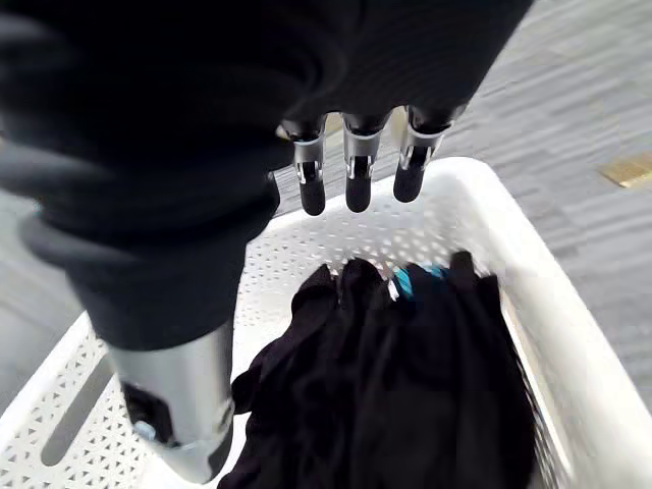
- distance from camera to pixel 316,240: 12 inches
- distance from camera to pixel 491,412: 7 inches
- pixel 163,413 depth: 3 inches
- camera depth of pixel 569,338: 5 inches
- distance from camera to pixel 234,182: 2 inches
- distance from pixel 250,191 to pixel 491,412: 7 inches
